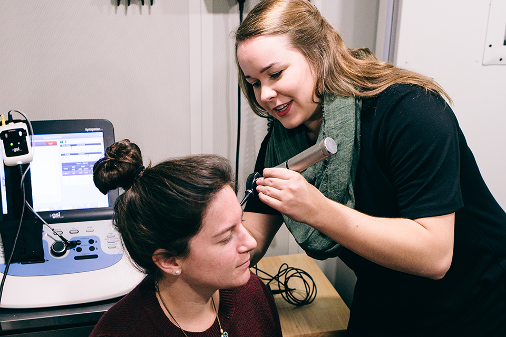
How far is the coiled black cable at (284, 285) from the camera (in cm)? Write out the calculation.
Endpoints: (254, 265), (316, 296)
Real size ~ 27.9 cm
Size in pixels = sqrt((316 - 254)**2 + (296 - 265)**2) = 69 px
Focal length ~ 360 px
Depth = focal length * real size / size in pixels = 360 * 27.9 / 69 = 145.6 cm
